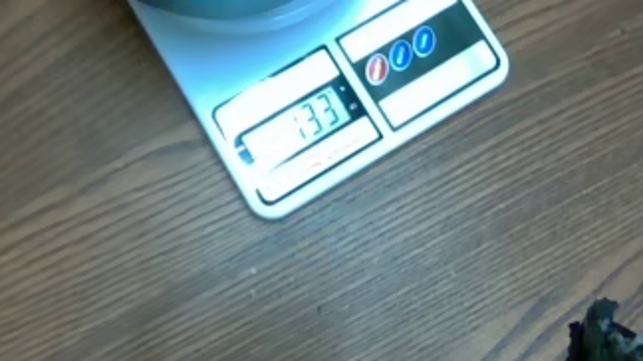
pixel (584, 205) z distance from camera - 33.9 centimetres.
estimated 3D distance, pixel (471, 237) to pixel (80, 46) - 23.0 centimetres.
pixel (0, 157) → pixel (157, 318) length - 11.9 centimetres.
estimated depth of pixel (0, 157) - 32.8 centimetres.
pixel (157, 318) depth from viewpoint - 31.8 centimetres.
